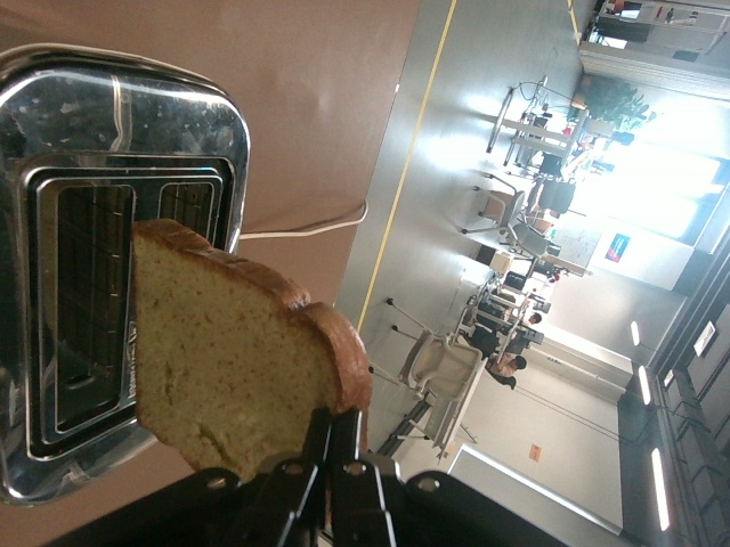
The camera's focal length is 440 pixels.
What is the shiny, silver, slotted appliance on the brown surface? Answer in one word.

Toaster

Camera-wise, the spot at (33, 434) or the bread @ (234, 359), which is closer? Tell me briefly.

The bread @ (234, 359), I think.

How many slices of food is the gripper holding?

Just one

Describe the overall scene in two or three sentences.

A black gripper holds a slice of bread next to a shiny metal toaster on a brown surface. Behind it, the view is turned sideways and shows a bright workspace with chairs, cluttered desks, a plant and a grey floor marked with a yellow line. Strong light comes in through a window, and there are strip lights on the dark ceiling.

